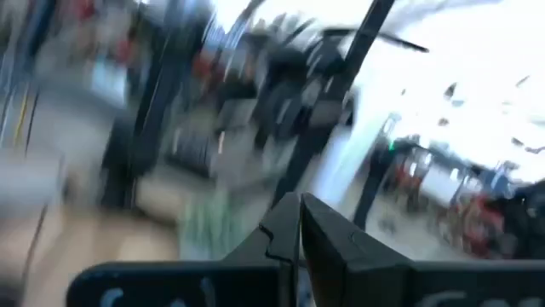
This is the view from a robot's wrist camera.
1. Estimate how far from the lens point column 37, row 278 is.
Approx. 38.1 cm.
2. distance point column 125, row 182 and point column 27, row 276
Approx. 28.8 cm.
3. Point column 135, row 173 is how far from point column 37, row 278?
Approx. 30.1 cm.
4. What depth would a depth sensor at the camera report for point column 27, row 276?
Approx. 37.7 cm.
